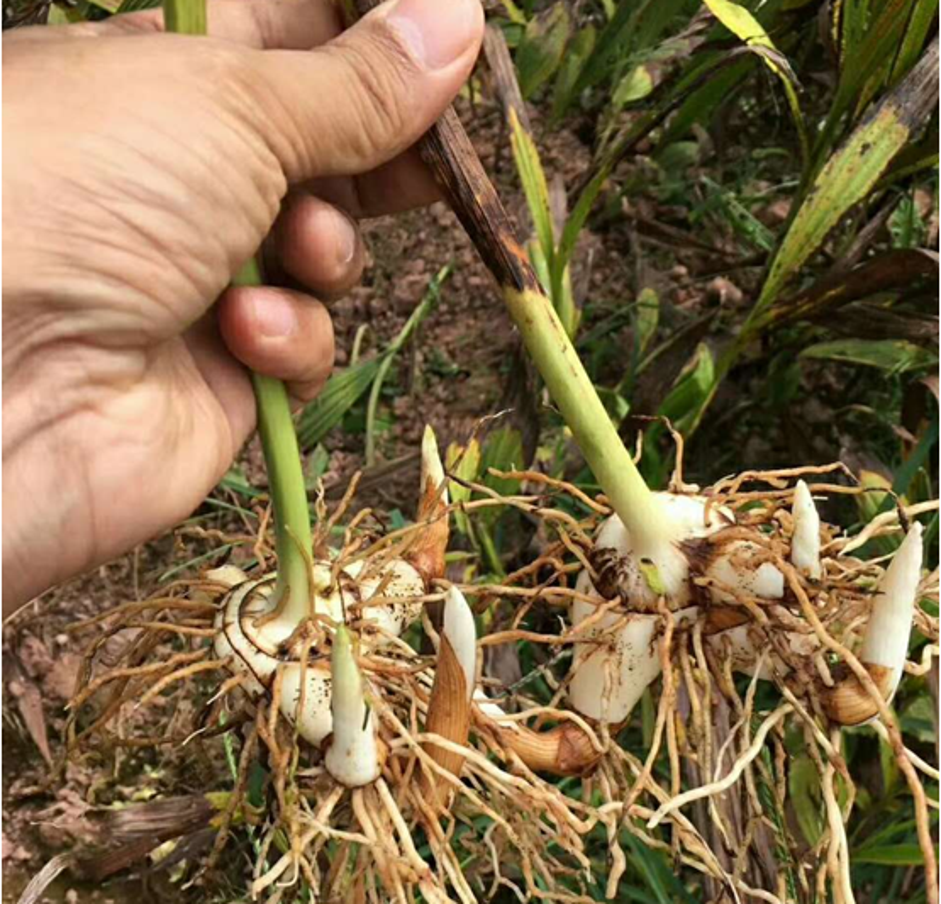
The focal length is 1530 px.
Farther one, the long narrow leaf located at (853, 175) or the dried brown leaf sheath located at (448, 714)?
long narrow leaf
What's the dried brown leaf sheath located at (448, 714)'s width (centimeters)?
0.8
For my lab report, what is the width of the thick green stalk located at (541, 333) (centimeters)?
0.7
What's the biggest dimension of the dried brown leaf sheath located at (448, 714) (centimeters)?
3.0
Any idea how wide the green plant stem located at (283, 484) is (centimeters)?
0.6
